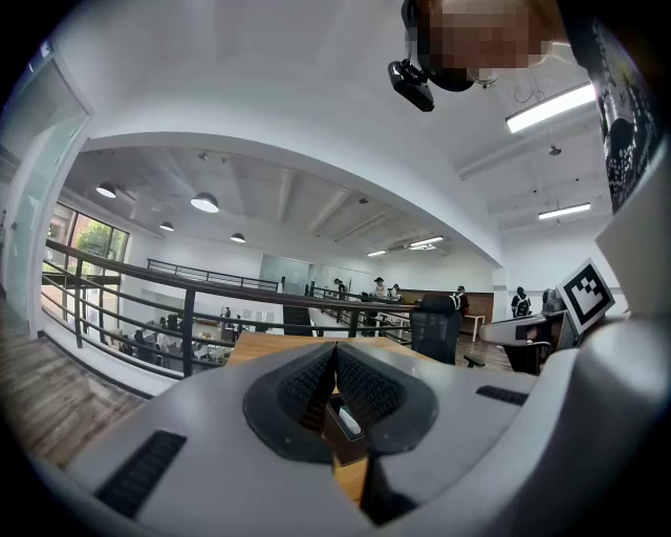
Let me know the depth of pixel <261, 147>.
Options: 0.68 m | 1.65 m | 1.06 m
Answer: 1.06 m
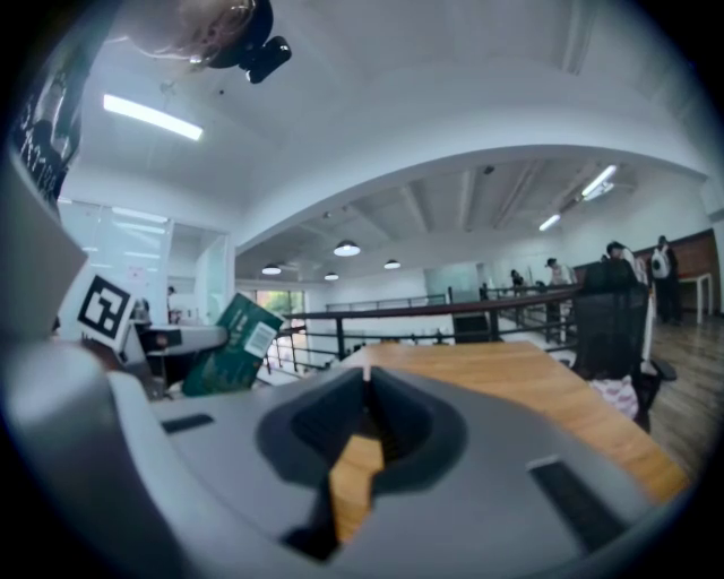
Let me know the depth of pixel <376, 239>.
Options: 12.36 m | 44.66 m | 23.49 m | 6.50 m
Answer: 6.50 m
